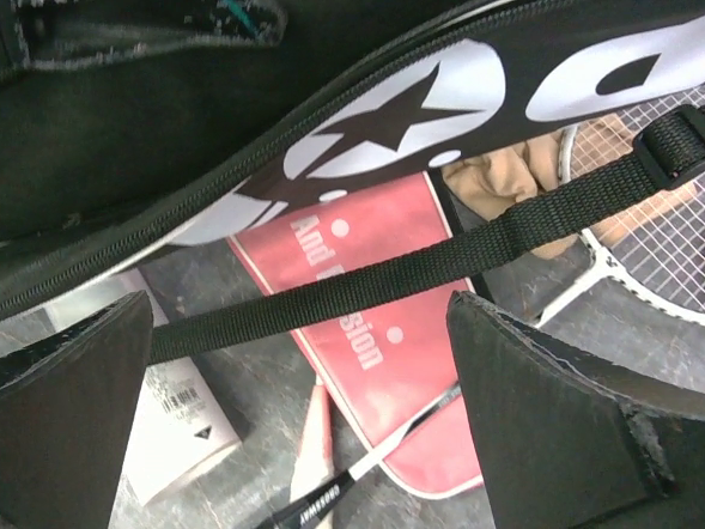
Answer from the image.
Is the tool tip closer to the tan cloth at (x=503, y=176) or the strap at (x=693, y=137)?
the strap
